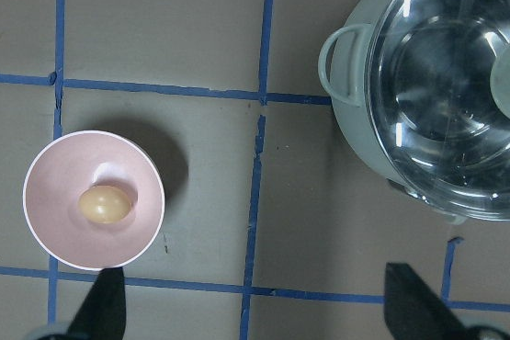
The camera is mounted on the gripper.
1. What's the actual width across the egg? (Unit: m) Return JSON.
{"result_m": 0.060}
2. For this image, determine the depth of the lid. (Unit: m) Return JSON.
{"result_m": 0.448}
